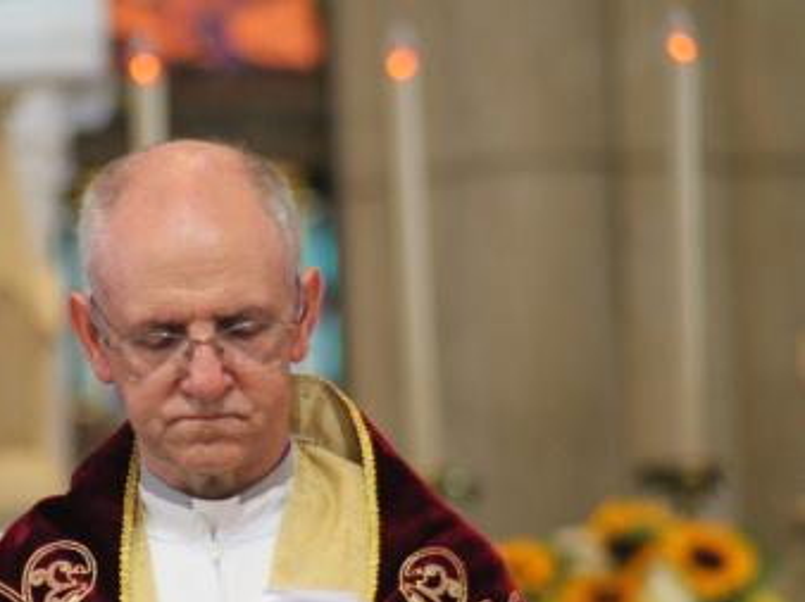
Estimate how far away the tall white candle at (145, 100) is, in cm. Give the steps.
Edge pixels: (139, 37), (144, 147)
Real size ~ 17.6 cm
Apparent size = sqrt((144 - 139)**2 + (147 - 37)**2) = 110 px
Focal length ~ 5660 px
Distance = focal length * real size / apparent size = 5660 * 17.6 / 110 = 905.6 cm
